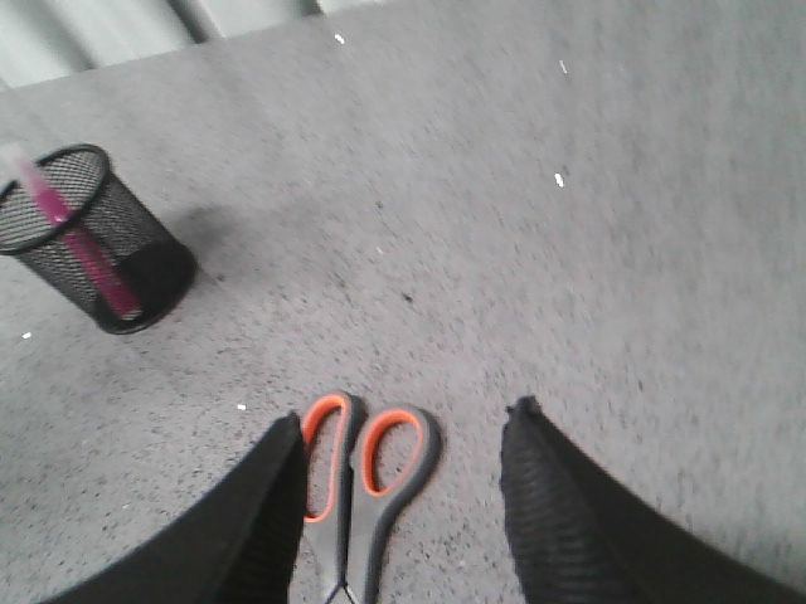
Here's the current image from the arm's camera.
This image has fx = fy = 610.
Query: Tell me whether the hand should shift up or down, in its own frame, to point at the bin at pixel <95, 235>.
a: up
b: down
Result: b
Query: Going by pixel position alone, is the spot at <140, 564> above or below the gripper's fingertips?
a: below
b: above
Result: a
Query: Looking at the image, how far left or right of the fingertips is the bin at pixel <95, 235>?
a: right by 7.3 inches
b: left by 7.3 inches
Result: b
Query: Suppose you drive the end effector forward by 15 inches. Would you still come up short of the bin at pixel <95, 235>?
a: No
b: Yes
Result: a
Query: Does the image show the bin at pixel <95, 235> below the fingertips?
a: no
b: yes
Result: a
